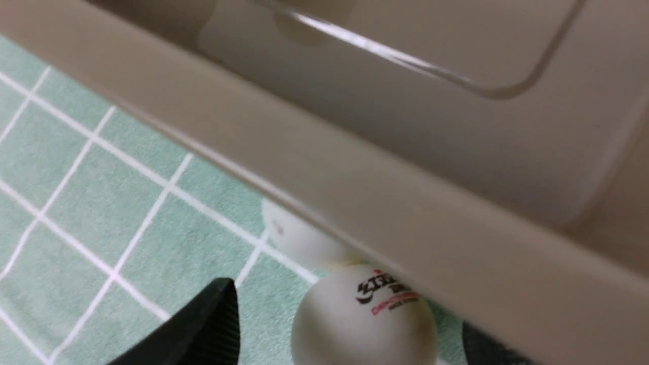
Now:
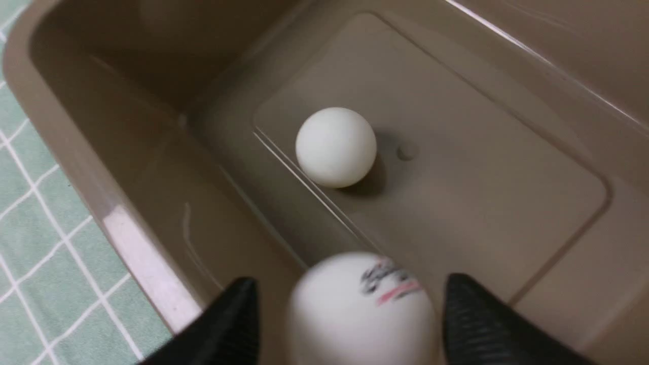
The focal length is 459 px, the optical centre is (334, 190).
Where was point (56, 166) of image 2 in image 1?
out of view
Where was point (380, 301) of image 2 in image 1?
moved
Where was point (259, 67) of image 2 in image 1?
out of view
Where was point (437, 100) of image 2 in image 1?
out of view
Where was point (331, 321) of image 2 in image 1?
moved
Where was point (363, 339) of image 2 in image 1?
moved
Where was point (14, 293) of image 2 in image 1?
out of view
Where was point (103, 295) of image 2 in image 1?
[38, 210]
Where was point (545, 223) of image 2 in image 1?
out of view
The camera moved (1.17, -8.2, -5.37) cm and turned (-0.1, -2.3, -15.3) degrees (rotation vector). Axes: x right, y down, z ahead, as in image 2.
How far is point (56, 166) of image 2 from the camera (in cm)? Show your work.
In image 1: out of view, so can't triangulate
Depth by eye: about 29.6 cm
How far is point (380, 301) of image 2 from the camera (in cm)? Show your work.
In image 1: it moved, so can't triangulate
Depth by eye: about 9.2 cm
